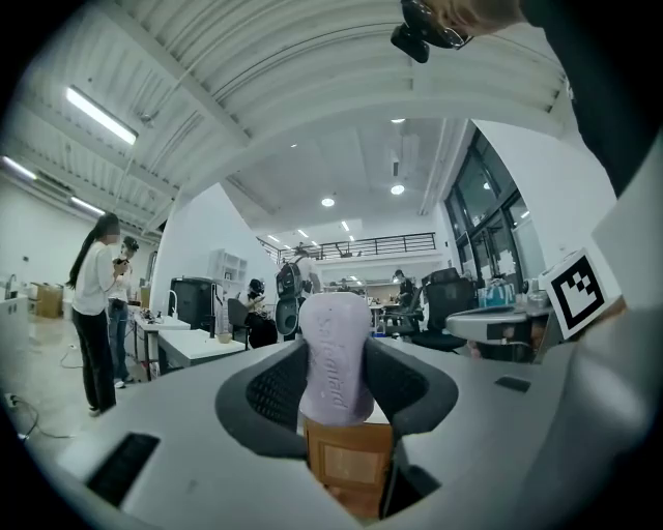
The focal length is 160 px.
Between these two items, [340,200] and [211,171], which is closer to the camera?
[211,171]

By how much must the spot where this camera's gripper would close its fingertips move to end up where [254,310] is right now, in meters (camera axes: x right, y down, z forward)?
(-1.158, 0.632, 1.997)

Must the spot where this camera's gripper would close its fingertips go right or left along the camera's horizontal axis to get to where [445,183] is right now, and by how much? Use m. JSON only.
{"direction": "right", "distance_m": 3.744}

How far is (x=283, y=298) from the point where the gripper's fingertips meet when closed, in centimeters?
170.7

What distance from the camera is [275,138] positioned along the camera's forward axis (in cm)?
119.9

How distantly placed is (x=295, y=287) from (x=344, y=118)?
1.701m

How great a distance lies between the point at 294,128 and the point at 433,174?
5090 mm

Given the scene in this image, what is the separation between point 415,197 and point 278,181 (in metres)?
5.600

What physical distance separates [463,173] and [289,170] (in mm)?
5642

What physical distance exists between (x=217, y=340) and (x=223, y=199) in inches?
134.04

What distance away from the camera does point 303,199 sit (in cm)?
637.9

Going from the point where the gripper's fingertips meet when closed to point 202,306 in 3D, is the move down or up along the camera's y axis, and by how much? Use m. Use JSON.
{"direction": "down", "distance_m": 0.515}

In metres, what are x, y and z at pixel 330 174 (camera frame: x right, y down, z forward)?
(-0.059, -3.216, 5.169)

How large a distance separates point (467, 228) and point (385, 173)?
10.833 feet

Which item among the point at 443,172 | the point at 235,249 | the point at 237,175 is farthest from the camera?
the point at 237,175

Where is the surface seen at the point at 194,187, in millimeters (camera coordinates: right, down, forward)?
(-1911, -1050, 1611)

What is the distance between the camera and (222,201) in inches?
118.03

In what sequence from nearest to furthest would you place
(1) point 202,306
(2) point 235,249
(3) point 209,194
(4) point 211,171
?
(4) point 211,171 < (1) point 202,306 < (3) point 209,194 < (2) point 235,249

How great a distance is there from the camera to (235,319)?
1960mm

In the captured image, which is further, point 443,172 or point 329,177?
point 329,177

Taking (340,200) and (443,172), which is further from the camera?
(340,200)

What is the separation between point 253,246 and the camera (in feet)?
13.408

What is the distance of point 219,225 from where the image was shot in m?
2.955

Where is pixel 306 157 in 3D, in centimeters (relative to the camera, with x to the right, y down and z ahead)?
(-85.5, -342.3, 444.5)

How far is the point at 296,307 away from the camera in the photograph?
1.591m

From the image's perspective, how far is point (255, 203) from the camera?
622.2 centimetres

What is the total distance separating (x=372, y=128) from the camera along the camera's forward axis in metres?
3.458
